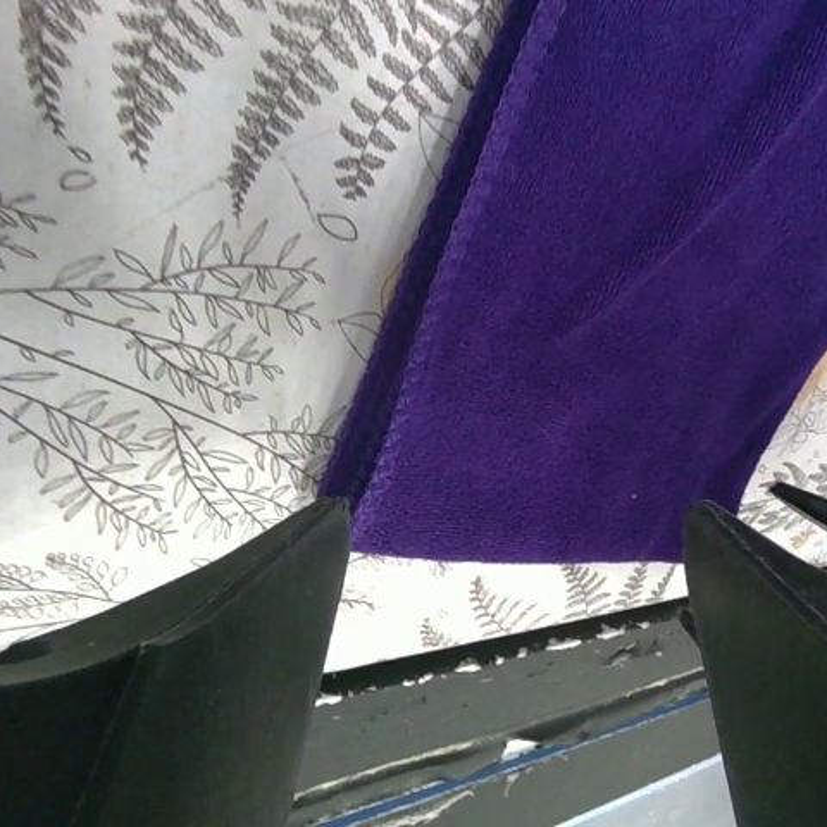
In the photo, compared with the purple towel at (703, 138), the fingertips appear lower.
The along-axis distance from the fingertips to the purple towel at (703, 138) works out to 9 cm.
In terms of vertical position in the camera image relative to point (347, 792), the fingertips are further up.
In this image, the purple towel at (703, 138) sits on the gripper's right.
